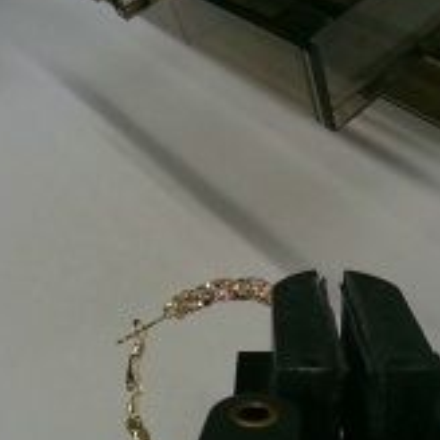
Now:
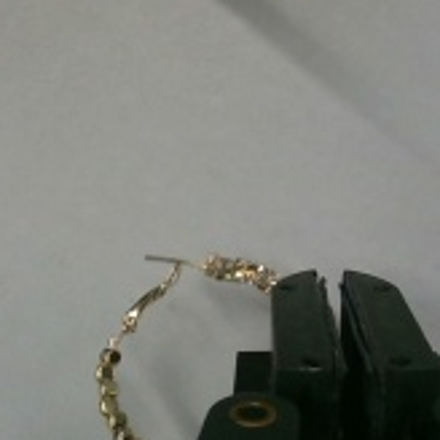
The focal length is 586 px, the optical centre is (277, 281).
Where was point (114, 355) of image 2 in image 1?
out of view
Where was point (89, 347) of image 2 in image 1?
out of view
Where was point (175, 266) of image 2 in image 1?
out of view
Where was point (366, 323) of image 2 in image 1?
on the gripper
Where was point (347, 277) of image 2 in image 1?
on the gripper
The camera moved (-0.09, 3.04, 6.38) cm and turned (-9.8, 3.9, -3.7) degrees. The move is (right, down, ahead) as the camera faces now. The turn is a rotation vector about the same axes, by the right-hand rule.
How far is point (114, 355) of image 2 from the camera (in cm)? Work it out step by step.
Match in image 1: out of view, so can't triangulate
Estimated depth ≈ 11.8 cm
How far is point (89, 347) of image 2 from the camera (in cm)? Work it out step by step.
Match in image 1: out of view, so can't triangulate
Estimated depth ≈ 12.1 cm
